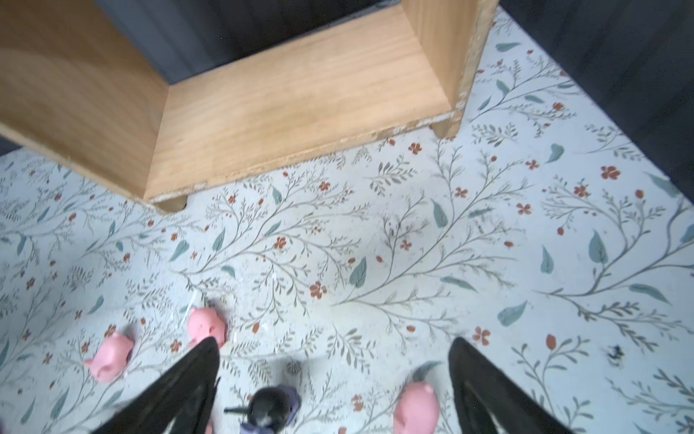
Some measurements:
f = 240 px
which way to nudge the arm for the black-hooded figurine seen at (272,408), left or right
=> Left
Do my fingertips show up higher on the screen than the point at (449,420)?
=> Yes
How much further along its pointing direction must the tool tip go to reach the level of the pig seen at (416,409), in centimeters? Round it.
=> Approx. 4 cm
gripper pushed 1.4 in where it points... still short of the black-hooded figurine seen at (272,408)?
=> Yes
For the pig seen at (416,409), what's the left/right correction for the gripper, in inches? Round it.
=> Right: 3 in
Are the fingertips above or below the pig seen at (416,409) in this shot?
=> Above
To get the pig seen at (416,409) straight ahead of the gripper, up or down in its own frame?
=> Down
